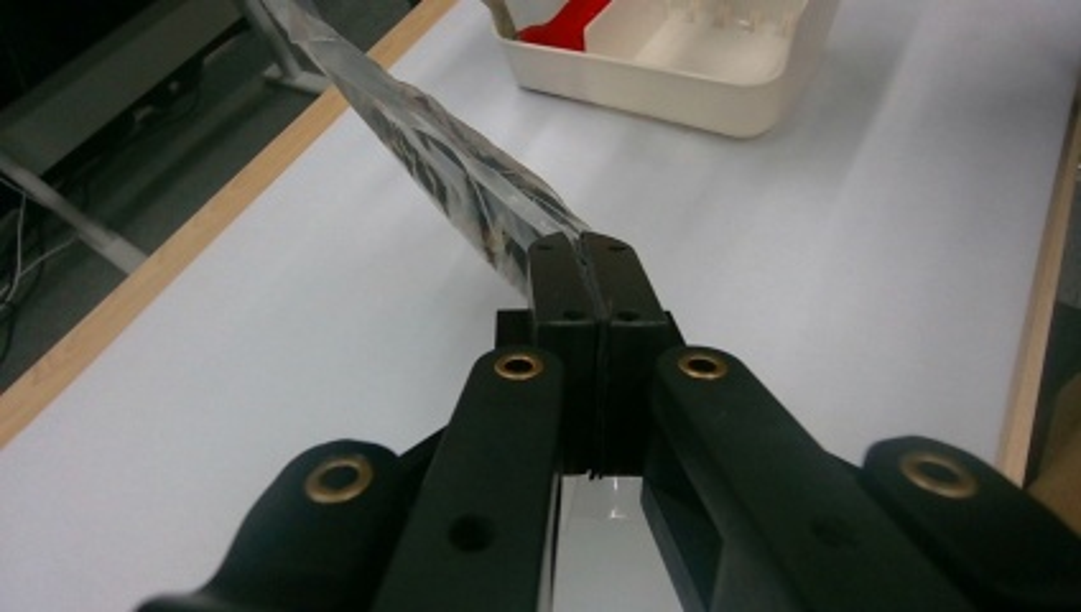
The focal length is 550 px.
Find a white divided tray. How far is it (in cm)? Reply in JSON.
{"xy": [659, 39], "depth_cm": 45.1}
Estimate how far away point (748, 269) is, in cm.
32.2
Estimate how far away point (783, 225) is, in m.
0.33
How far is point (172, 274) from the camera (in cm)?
42.7
